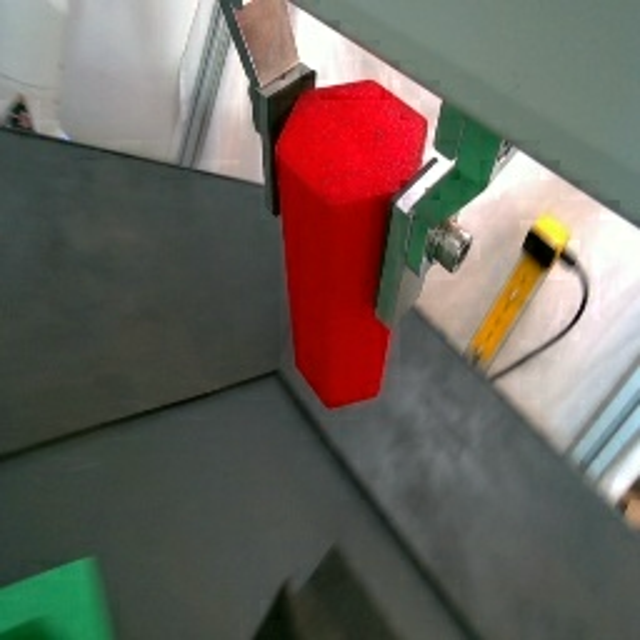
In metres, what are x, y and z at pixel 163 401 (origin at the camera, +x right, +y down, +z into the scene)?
(-0.166, 0.066, 0.437)

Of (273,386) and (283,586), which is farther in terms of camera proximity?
(273,386)

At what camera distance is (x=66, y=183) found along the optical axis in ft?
1.209

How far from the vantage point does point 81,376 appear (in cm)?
37.1

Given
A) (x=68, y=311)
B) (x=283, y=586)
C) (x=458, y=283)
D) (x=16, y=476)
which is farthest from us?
(x=458, y=283)

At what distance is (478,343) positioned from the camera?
23.67 inches

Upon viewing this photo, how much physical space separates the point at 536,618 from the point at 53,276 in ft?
1.863

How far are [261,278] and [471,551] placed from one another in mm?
377

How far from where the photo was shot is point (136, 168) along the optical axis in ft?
1.392

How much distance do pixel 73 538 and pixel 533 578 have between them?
1.562 feet

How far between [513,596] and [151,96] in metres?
1.017

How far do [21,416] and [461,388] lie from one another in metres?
0.501

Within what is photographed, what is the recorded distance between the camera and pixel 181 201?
18.32 inches

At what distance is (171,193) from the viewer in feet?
1.493

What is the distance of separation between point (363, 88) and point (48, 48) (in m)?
0.498

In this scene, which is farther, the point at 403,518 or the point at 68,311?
the point at 403,518

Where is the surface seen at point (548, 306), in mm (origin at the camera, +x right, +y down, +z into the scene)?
(351, -18, 577)

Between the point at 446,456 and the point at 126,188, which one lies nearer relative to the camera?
the point at 126,188

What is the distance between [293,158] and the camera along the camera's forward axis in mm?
124

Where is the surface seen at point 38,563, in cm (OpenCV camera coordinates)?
(-20.5, 13.6, 29.1)

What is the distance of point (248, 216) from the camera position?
1.788ft

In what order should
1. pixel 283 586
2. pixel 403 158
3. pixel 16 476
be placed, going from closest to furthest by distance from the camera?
pixel 403 158 → pixel 283 586 → pixel 16 476

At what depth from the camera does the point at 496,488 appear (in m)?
0.487
